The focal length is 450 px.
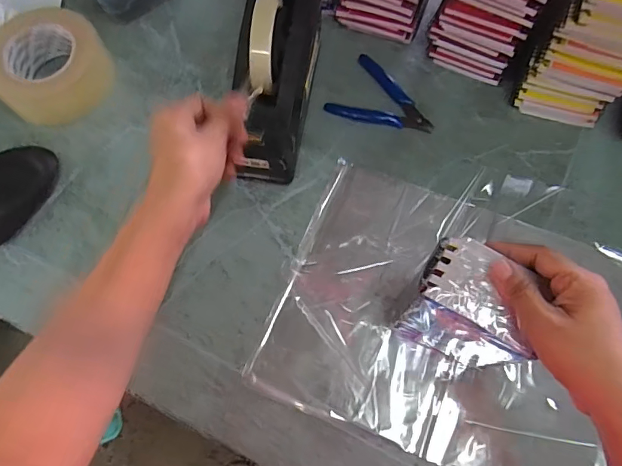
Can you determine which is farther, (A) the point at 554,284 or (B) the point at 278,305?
(B) the point at 278,305

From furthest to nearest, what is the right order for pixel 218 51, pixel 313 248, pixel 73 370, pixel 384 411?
pixel 218 51 → pixel 313 248 → pixel 384 411 → pixel 73 370

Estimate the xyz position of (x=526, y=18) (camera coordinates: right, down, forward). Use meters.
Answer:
(0.221, -0.220, 0.464)

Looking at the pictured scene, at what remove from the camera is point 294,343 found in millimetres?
443

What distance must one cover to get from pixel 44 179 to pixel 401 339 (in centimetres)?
41.3

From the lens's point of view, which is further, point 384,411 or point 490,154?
point 490,154

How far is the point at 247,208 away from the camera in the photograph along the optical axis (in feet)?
1.608

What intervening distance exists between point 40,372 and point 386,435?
288mm

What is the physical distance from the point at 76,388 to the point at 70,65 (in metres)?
0.400

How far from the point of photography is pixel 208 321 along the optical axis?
450mm

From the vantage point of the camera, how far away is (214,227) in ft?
1.583

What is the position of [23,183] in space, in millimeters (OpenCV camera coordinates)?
(-304, -52, 471)

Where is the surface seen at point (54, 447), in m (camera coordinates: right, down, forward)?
(-0.152, 0.127, 0.263)

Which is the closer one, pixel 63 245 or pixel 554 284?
pixel 554 284

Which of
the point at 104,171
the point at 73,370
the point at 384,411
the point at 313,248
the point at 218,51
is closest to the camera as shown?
the point at 73,370

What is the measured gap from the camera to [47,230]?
490 millimetres

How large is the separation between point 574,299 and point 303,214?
0.904 ft

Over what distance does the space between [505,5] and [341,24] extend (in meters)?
0.203

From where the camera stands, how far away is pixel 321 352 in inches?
17.31

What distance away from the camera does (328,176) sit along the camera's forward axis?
50.4cm

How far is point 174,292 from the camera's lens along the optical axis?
18.03 inches

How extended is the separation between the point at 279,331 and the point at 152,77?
353mm

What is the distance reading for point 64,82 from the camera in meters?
0.519
